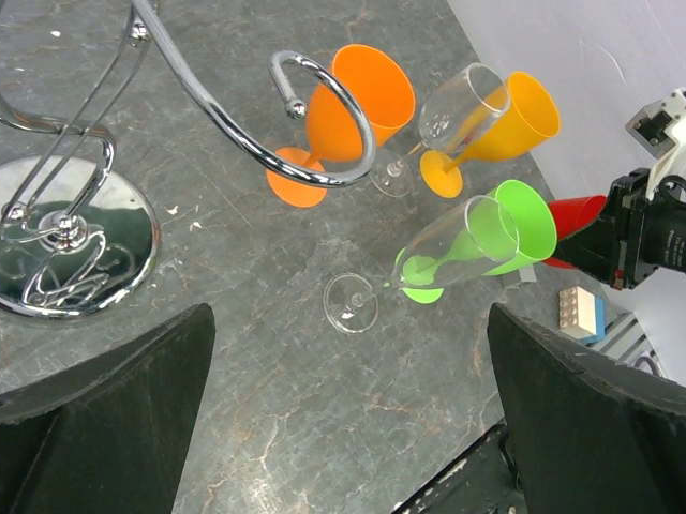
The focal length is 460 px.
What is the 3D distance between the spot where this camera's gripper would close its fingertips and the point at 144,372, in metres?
0.068

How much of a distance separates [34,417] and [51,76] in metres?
0.463

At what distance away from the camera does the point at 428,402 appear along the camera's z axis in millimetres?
505

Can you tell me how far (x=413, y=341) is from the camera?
20.59 inches

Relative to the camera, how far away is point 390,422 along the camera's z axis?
475 mm

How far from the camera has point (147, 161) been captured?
44.7 cm

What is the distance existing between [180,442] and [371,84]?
1.245 feet

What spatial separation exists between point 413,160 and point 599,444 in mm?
575

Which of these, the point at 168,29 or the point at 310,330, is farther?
the point at 168,29

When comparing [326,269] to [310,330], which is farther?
[326,269]

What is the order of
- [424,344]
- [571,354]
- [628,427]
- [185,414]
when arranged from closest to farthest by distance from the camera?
[628,427] → [571,354] → [185,414] → [424,344]

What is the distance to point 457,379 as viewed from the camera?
534 millimetres

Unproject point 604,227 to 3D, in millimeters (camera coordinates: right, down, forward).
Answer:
(241, -27, 417)

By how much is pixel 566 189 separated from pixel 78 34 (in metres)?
0.730

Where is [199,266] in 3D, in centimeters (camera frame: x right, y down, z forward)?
(-13.3, 0.9, 43.6)

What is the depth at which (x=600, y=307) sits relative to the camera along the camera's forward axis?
66.6cm

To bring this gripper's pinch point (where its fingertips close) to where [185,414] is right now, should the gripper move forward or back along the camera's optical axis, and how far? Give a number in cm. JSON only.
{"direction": "back", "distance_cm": 2.5}

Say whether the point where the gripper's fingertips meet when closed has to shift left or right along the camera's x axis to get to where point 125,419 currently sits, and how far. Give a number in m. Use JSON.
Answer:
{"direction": "left", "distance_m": 0.046}

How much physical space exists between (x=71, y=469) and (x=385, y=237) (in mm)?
494

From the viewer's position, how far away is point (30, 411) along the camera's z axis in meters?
0.072

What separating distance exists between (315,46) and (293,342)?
39.5cm

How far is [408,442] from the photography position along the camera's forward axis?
0.476 meters

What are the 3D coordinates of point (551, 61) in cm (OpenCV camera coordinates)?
(34.3, -32.2, 74.6)

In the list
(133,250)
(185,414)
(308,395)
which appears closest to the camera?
(185,414)

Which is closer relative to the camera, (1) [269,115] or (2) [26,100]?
(2) [26,100]

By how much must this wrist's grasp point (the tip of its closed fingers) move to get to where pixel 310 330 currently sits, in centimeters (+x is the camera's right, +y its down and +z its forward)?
(-3.6, 5.5, 31.8)

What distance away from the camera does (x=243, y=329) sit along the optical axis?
43.6 centimetres
